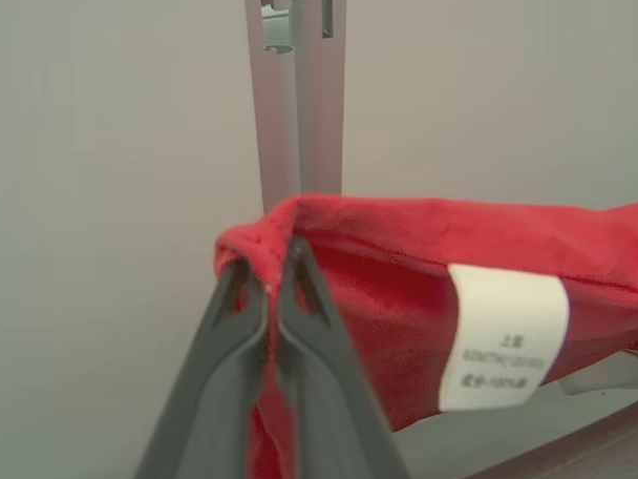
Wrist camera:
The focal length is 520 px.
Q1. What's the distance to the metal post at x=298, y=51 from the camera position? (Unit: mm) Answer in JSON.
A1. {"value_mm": 331}

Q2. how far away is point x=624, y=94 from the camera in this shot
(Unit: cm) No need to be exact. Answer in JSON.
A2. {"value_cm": 49}

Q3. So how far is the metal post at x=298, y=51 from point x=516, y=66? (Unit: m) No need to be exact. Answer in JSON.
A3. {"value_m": 0.19}

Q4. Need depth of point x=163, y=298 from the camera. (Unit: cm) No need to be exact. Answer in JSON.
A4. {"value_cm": 37}

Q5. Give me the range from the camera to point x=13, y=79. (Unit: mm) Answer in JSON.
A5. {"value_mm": 258}

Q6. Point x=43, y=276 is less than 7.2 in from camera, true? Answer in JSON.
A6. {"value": false}

